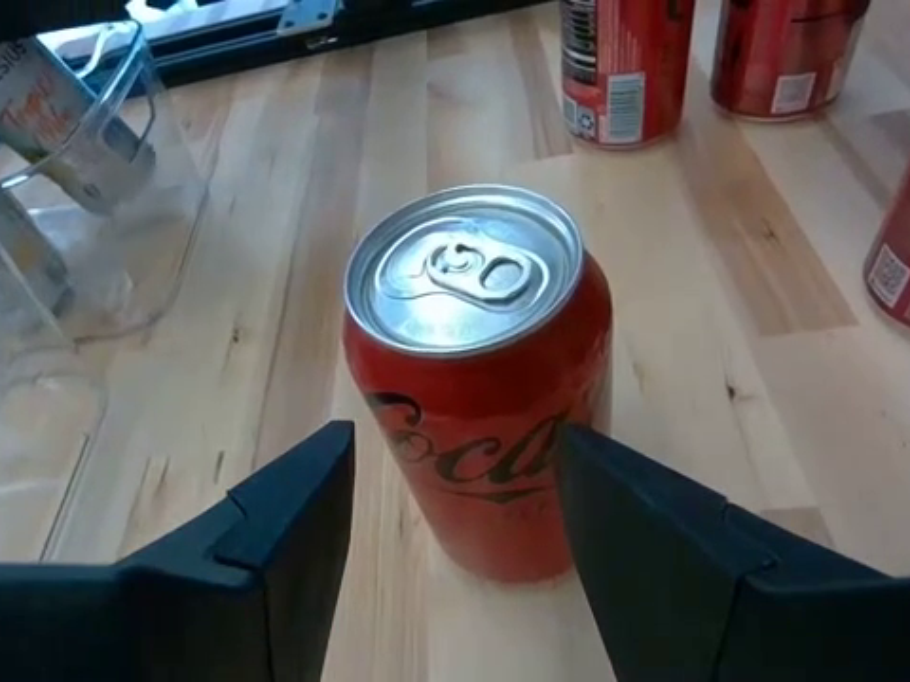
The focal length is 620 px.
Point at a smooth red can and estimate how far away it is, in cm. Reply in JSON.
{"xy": [480, 370], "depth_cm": 12.4}
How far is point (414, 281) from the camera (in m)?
0.139
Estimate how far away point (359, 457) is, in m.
0.257
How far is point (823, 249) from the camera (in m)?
0.269
